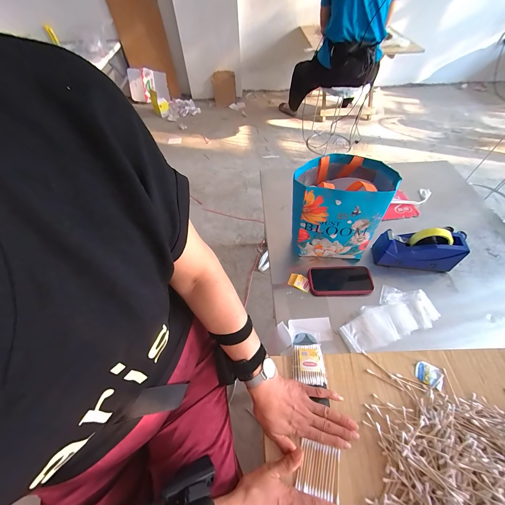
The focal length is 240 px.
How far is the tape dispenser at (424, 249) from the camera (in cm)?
64.6
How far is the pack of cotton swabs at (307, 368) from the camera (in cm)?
48.5
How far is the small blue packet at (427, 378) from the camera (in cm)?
47.3
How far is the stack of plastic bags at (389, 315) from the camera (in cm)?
59.5
